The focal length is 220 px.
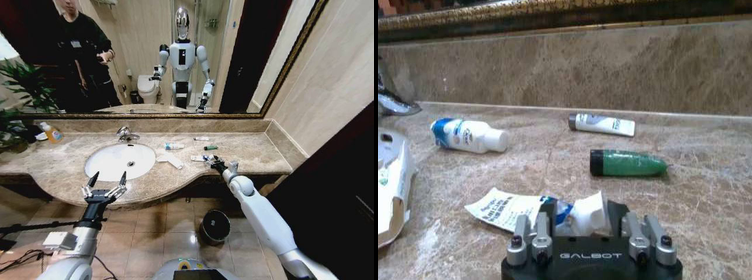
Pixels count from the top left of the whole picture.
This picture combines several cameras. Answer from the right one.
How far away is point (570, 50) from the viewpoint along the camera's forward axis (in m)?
0.457

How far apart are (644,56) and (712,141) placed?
0.161 m

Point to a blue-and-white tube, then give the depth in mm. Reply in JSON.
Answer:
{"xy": [466, 137], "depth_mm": 370}

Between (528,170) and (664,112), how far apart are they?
263mm

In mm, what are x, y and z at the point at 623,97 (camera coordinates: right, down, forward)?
(115, -62, 436)

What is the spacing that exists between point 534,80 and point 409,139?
0.271 metres

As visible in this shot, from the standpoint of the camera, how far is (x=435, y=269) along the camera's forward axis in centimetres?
20.8

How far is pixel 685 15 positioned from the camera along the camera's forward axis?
14.38 inches

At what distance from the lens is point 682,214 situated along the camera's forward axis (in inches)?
8.84

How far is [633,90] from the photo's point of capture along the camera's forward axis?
1.395 feet

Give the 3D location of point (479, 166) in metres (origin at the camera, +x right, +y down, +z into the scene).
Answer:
(-0.130, 0.030, 0.347)

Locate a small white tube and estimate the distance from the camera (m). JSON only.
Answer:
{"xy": [601, 124], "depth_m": 0.381}

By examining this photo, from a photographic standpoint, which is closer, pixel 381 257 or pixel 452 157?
pixel 381 257

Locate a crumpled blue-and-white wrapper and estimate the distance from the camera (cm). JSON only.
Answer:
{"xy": [509, 208], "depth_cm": 25.8}

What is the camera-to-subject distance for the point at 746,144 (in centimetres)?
30.4

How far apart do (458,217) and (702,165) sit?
301 mm

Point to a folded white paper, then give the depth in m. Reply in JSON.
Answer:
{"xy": [381, 189], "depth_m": 0.278}

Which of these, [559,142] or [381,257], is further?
[559,142]

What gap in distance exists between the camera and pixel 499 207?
26.4 cm

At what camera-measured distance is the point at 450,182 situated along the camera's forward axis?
1.045ft

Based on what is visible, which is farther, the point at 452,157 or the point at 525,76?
the point at 525,76
